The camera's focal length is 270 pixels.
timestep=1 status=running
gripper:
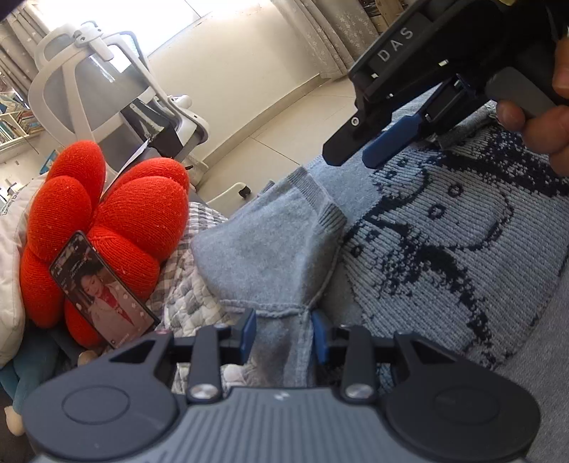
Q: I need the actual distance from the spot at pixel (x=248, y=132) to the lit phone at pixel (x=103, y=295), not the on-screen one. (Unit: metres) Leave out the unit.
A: 1.930
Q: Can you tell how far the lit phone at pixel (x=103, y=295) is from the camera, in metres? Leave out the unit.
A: 0.259
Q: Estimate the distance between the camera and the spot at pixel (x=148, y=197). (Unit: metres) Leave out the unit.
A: 0.316
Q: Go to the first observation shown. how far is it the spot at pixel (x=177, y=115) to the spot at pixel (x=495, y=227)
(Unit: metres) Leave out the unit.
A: 1.040
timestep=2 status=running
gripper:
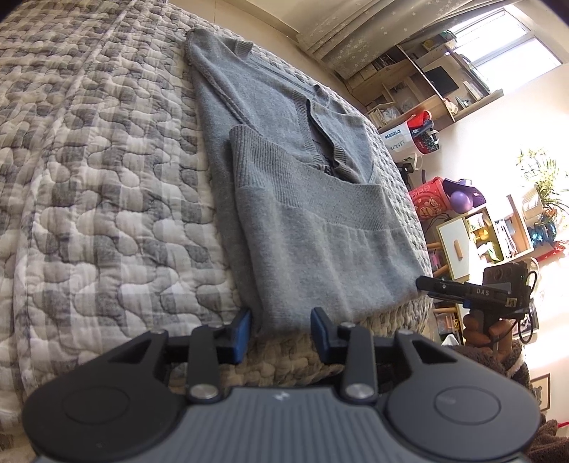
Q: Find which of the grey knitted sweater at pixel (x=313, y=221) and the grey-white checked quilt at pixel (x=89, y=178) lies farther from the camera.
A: grey knitted sweater
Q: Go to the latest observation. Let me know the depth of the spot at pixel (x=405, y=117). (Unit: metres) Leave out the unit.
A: 1.751
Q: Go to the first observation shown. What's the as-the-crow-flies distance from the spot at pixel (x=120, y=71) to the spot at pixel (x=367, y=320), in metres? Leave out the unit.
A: 1.005
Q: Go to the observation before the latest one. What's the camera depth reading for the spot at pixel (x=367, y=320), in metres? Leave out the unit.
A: 0.135
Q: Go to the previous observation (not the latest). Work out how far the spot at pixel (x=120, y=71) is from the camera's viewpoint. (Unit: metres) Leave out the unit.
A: 0.625
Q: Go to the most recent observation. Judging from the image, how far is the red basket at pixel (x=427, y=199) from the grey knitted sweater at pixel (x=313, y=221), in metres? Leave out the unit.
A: 1.770
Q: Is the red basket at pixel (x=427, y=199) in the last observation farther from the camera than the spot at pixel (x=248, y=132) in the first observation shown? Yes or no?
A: no
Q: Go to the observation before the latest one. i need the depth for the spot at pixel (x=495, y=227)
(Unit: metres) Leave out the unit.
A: 0.113
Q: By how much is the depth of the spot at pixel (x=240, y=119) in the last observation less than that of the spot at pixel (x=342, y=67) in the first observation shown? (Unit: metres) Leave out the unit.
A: 1.409
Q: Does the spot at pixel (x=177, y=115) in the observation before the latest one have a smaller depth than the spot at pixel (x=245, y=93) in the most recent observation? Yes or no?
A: no
